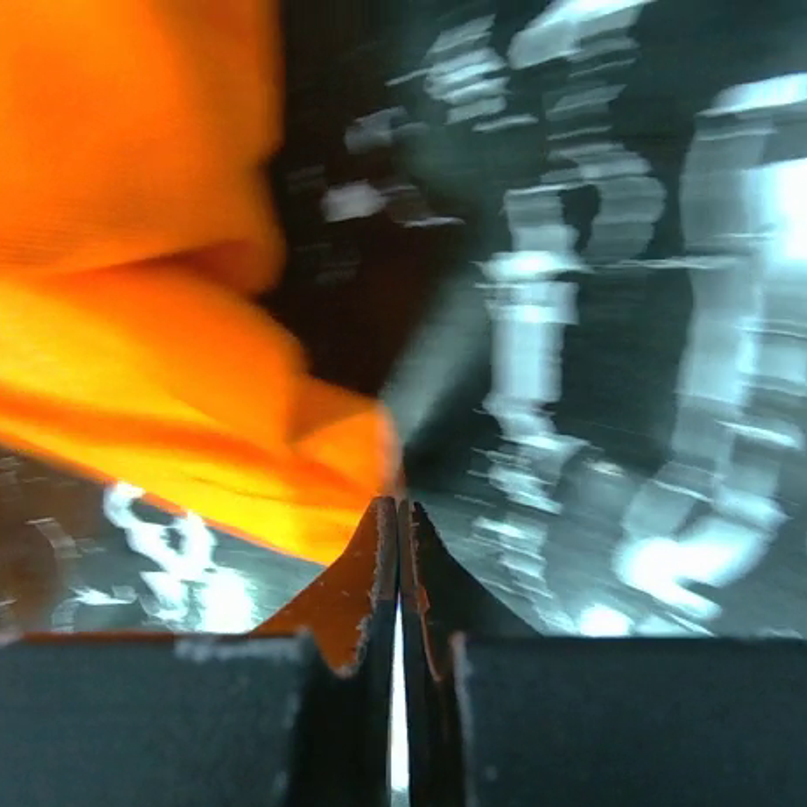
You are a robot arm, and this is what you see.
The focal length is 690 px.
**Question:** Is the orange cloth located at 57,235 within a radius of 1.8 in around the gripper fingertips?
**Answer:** nope

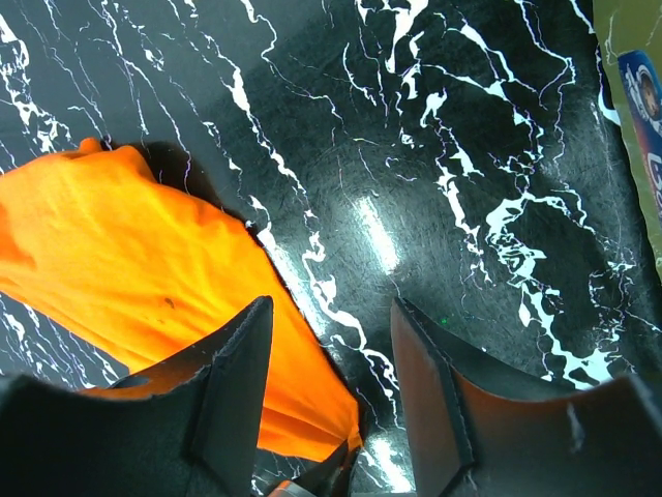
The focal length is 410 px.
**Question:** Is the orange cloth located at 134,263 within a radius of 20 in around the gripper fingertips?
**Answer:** yep

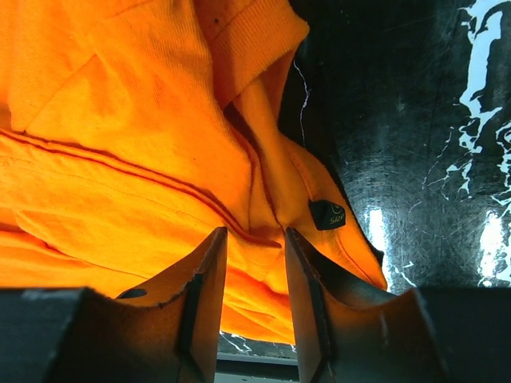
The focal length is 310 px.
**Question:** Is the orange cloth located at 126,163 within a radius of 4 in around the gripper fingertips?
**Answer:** yep

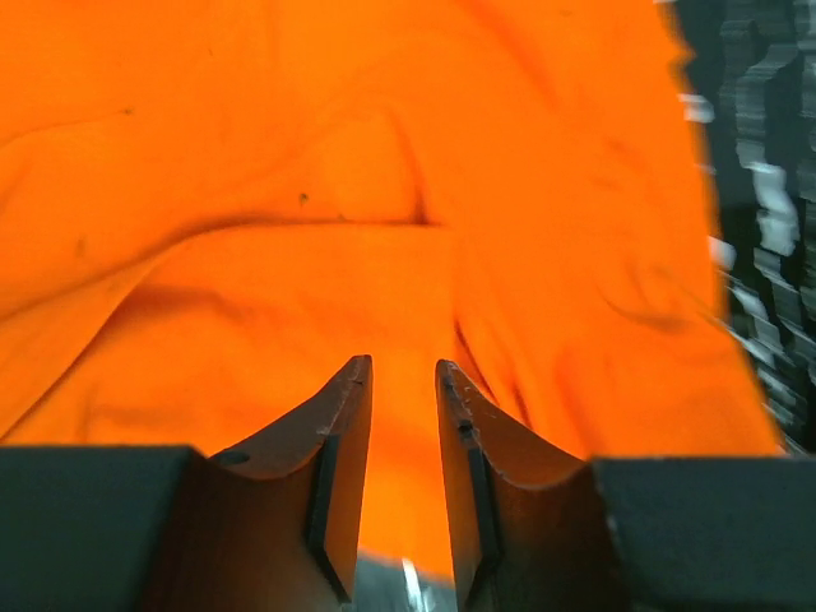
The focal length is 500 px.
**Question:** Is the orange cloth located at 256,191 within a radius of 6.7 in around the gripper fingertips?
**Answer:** yep

